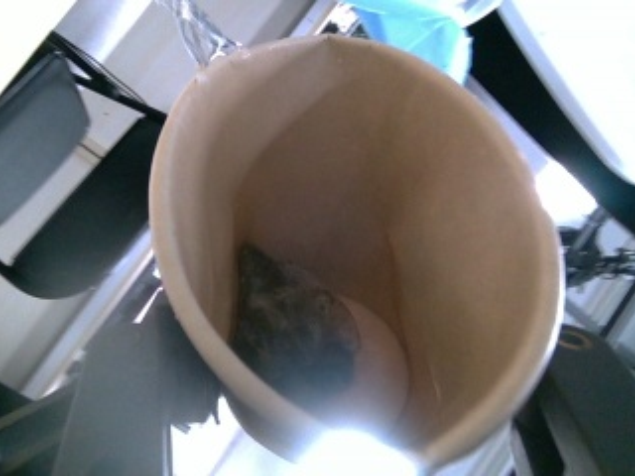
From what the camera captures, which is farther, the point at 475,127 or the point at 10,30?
the point at 10,30

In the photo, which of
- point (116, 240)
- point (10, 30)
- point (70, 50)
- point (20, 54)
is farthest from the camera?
point (70, 50)

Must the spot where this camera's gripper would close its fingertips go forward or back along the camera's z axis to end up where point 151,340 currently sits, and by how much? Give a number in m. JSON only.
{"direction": "back", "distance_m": 0.047}

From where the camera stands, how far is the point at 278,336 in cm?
12.0

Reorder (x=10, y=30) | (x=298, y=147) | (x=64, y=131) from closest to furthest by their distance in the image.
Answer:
(x=298, y=147)
(x=10, y=30)
(x=64, y=131)

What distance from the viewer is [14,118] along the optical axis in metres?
0.82

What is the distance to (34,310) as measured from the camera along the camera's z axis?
1.50m

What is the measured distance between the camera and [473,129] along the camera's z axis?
8.4cm

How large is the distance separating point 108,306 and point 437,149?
5.547ft

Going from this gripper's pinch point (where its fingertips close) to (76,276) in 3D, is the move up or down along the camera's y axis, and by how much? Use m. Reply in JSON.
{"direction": "down", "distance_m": 0.066}

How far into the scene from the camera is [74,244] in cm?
78.9

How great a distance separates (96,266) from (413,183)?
81.0 centimetres

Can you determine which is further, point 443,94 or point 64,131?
point 64,131

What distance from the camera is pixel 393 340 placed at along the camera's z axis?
134 mm

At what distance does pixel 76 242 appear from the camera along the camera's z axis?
0.79 metres

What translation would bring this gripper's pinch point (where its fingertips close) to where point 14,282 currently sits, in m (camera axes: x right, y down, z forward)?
(-0.568, 0.078, 0.650)

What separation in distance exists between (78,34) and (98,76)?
87.1 cm

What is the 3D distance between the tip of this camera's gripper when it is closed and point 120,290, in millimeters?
1635

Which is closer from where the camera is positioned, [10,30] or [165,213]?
[165,213]

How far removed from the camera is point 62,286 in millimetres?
767

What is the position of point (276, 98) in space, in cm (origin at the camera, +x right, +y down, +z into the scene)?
(-0.9, -3.0, 9.2)

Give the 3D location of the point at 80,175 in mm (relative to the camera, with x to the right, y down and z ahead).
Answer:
(-763, -202, 1324)

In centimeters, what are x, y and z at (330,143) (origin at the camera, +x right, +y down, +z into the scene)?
(0.3, -2.3, 10.7)

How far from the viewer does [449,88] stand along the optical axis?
85mm

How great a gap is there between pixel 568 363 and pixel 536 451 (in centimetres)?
1.4

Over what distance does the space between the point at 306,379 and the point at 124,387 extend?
6.6 cm

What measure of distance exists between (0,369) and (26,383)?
10.5 cm
